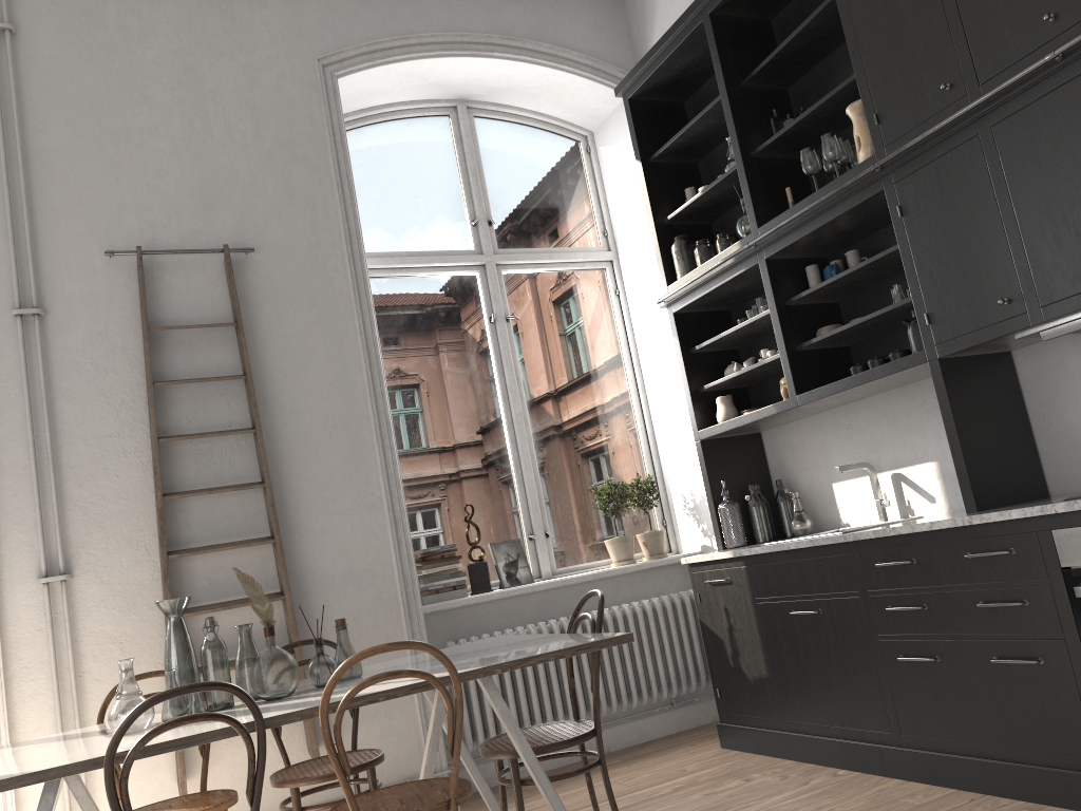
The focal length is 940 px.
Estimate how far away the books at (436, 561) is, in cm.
494.5
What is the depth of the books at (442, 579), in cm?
493.5
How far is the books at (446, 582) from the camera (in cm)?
493.1
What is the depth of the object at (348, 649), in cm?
333.4
